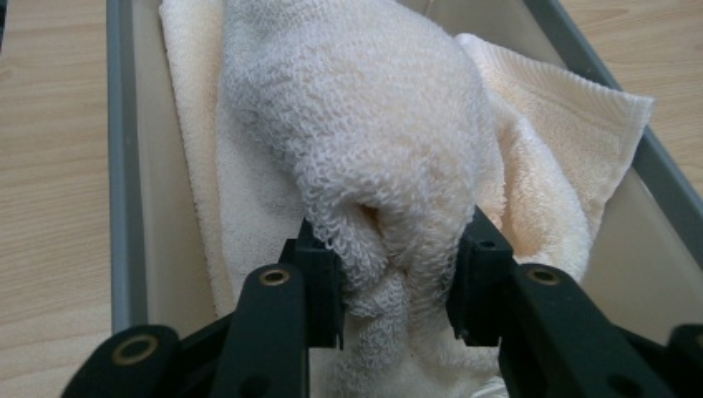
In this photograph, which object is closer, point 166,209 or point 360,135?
point 360,135

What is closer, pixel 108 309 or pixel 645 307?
pixel 645 307

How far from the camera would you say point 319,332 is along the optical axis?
78mm

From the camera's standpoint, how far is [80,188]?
20.3 cm

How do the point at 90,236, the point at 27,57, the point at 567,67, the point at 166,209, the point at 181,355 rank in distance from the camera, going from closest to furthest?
the point at 181,355 → the point at 166,209 → the point at 567,67 → the point at 90,236 → the point at 27,57

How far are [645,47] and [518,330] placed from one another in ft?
1.153

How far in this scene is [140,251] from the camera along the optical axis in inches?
4.18

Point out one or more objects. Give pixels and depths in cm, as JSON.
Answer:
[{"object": "bin", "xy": [121, 166], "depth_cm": 10.9}, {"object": "cream towel", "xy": [547, 191], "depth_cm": 12.6}]

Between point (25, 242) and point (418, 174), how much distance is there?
21.8cm

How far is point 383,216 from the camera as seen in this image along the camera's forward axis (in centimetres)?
7.8

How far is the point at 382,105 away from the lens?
0.078 m

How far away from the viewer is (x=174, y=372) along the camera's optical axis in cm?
5.7

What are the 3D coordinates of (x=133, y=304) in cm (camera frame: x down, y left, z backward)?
(2.8, 5.9, -9.6)

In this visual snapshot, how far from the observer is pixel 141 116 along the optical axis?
5.14 inches

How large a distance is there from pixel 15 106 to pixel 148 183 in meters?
0.177

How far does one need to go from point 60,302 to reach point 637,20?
468 mm

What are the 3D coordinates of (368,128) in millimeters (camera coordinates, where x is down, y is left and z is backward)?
(-15, -4, -76)

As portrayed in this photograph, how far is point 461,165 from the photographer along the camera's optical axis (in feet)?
0.265
